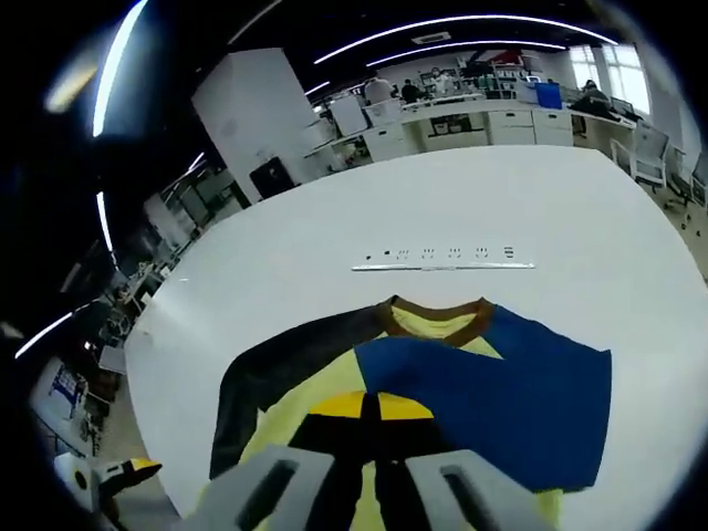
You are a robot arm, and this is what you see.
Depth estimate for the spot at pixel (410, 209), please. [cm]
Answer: 47.7
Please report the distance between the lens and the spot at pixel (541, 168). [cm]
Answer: 42.4
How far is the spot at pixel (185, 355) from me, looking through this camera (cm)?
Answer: 42.7
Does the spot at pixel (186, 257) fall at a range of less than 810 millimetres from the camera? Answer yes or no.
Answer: No.
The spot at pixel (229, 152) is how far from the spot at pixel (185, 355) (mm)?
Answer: 2855
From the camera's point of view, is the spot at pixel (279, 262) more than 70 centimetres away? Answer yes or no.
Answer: No.
